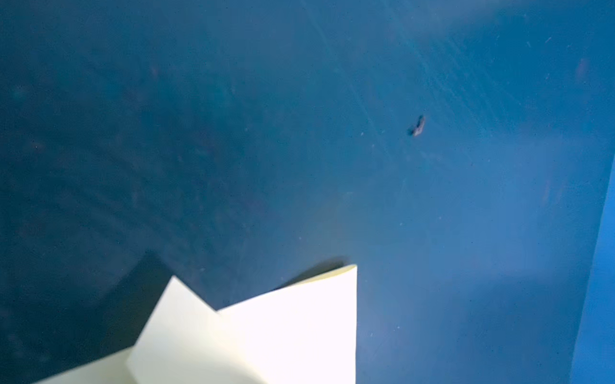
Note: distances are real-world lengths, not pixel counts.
Query: how far pixel (137, 283) from pixel (352, 369)
Result: 86 mm
Query: What depth would a depth sensor at the camera report for pixel (172, 15)?
Result: 71 mm
Query: Taking depth into account, what's the distance between pixel (526, 10) and pixel (294, 85)?
Result: 181 mm
Query: Depth check: which is nearer the camera, pixel (302, 282) or pixel (526, 10)?
Result: pixel (302, 282)
Query: Of pixel (137, 283) and pixel (294, 85), which one is farther from the camera?
Result: pixel (294, 85)
Query: Please verify whether the lens is less than 50 mm from pixel (340, 354). Answer yes or no.
Result: no
